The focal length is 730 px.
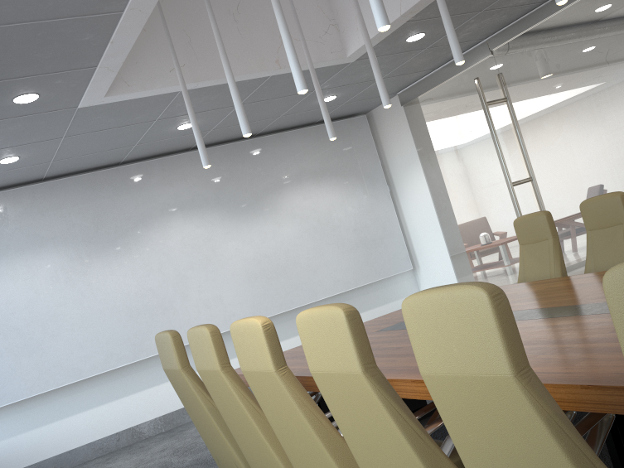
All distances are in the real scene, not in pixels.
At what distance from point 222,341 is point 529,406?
2415 millimetres

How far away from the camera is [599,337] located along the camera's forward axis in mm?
3252

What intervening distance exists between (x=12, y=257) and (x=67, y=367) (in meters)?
1.48

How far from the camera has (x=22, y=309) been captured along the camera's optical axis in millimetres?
8712

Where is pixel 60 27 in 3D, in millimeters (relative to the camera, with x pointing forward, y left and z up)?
(4761, 1637, 1345)

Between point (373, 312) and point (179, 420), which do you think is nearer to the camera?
point (179, 420)

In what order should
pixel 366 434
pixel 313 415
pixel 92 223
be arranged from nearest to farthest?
1. pixel 366 434
2. pixel 313 415
3. pixel 92 223

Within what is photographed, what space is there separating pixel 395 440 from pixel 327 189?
822 cm

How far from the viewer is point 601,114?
7.78 metres

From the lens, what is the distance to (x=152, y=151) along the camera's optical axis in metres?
9.46

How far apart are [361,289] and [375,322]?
4666mm

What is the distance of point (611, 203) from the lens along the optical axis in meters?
5.78

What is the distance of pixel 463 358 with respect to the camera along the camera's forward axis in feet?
6.92

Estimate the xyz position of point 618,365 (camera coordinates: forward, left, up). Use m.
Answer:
(2.71, -1.12, -0.48)

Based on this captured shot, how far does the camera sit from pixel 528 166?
348 inches

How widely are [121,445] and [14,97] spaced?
500 centimetres

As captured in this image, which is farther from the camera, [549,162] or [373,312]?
[373,312]

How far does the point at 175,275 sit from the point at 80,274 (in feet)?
3.93

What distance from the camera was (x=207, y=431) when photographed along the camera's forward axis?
502cm

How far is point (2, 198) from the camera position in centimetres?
881

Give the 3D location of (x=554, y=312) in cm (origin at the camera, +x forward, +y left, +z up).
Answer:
(421, -138, -45)

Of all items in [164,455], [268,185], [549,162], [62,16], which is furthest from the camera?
[268,185]

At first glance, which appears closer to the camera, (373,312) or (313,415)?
(313,415)
